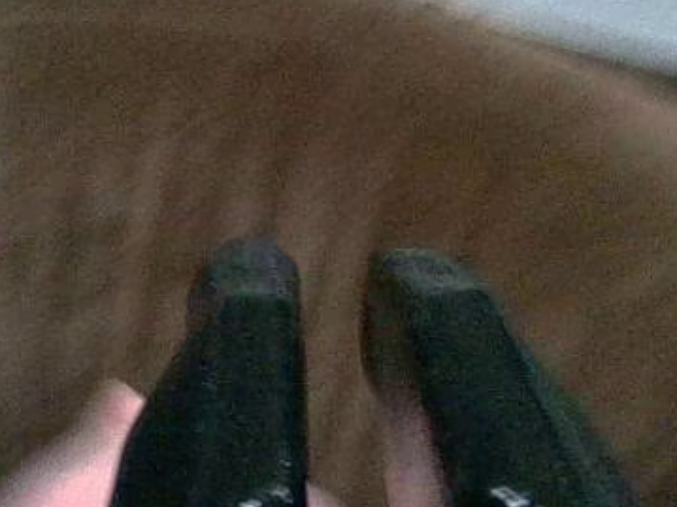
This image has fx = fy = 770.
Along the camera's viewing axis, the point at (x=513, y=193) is 36.8 centimeters out.
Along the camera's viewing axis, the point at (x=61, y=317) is 41.9 centimeters out.
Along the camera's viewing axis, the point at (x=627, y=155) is 35.7 centimeters out.
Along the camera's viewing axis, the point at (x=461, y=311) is 7.7 centimeters out.
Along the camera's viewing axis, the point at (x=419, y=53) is 38.0 centimeters out.
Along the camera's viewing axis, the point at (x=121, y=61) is 38.8 centimeters out.
